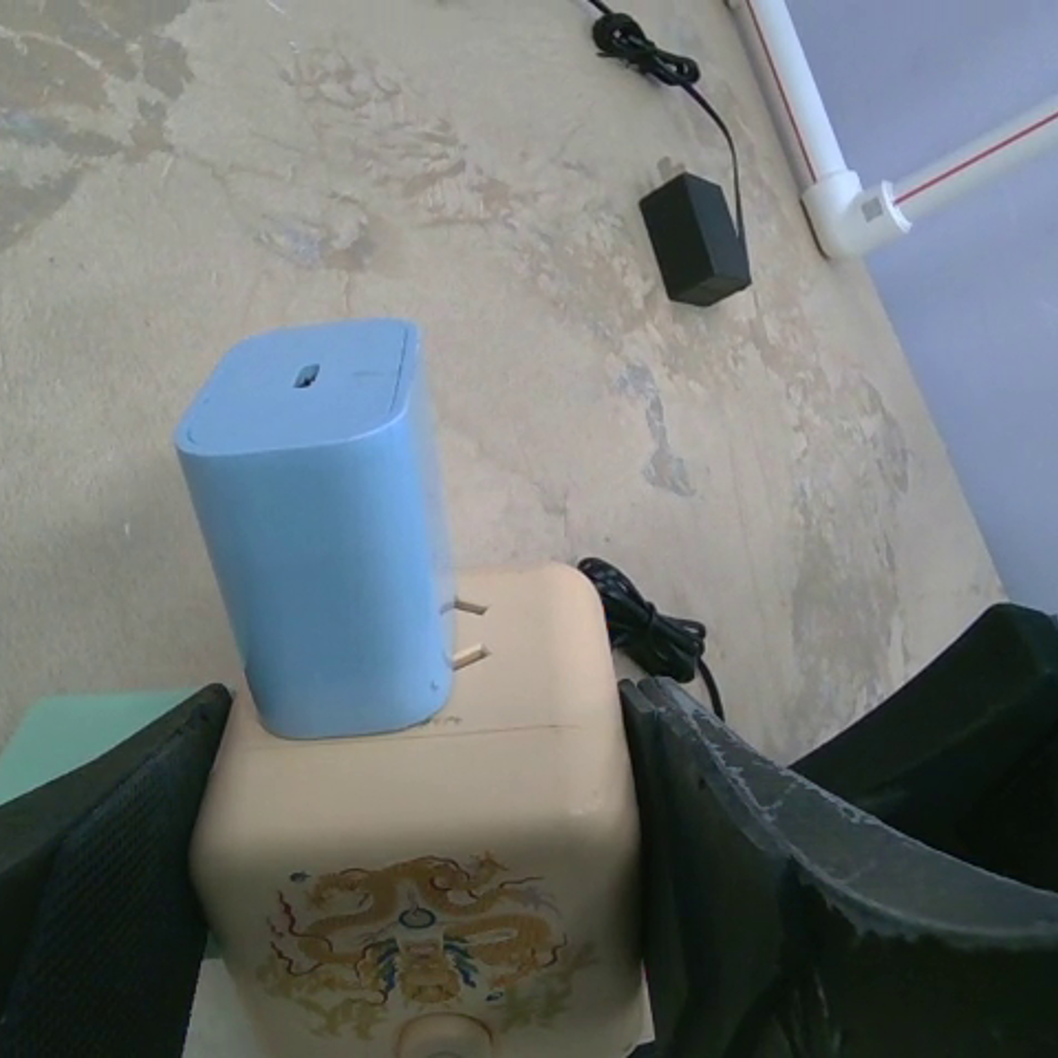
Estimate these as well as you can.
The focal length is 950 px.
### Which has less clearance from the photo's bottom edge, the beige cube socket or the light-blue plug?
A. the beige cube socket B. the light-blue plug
A. the beige cube socket

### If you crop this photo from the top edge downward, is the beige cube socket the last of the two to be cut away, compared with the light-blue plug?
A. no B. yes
B. yes

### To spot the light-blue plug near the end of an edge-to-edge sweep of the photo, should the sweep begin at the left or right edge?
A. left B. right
B. right

